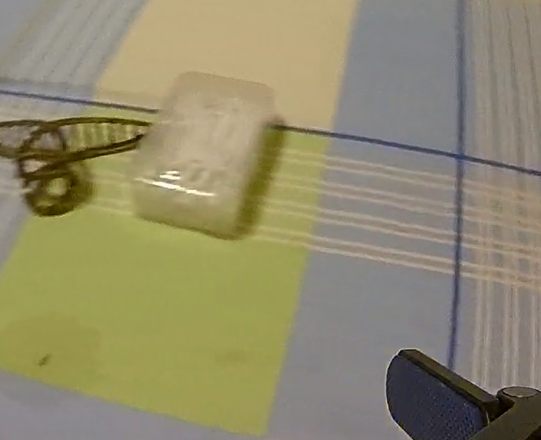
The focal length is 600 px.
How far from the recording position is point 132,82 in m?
0.367

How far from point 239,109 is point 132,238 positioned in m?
0.089

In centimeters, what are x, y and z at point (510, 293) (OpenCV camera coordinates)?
(12.0, 3.6, 28.6)

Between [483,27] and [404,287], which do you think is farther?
[483,27]

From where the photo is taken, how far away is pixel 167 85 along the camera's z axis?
14.41 inches

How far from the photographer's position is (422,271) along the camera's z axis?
29.3cm

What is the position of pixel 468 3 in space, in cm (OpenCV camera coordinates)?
(15.1, -15.8, 41.9)

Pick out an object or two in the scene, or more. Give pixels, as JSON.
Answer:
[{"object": "clear plastic case", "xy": [207, 154]}]

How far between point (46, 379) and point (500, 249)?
23.0 centimetres

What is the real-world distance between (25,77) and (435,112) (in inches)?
10.30

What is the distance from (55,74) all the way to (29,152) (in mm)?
73

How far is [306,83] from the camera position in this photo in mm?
367

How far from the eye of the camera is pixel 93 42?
390mm

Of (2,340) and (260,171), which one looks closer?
(2,340)

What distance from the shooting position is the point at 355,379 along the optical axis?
260 mm

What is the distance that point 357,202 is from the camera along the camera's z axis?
31.6cm

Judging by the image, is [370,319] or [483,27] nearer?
[370,319]

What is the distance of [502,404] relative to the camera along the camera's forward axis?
0.095 metres
